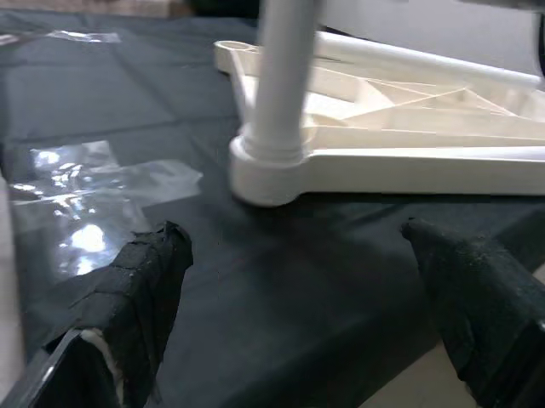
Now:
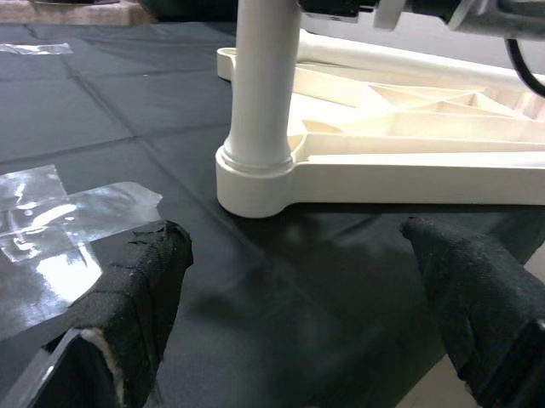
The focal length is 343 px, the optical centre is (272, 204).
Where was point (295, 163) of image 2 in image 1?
[307, 154]
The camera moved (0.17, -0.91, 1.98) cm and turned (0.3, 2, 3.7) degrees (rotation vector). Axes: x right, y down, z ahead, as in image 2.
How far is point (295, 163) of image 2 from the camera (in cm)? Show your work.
Same point in image 1: (307, 154)
Lens distortion: small
Corrected for the turn = (307, 154) rotated by (-0.3, -2, -3.7) degrees = (292, 154)
Shift in y = 154 - 163 = -9 px, too small to triangulate
Depth by eye ≈ 23.2 cm
